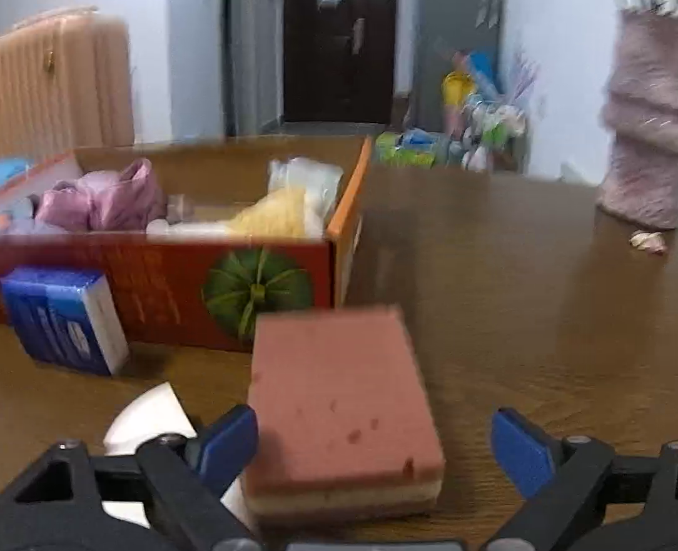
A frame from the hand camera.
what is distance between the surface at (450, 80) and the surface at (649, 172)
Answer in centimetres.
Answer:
230.5 cm
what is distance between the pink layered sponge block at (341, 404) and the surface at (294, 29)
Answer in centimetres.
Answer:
478.2 cm
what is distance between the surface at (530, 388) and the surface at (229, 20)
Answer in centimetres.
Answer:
383.6 cm
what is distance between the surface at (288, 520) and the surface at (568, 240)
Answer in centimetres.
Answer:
35.4 cm
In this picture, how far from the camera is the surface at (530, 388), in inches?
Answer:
8.8 in
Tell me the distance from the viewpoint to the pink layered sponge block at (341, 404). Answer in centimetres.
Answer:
17.3 cm
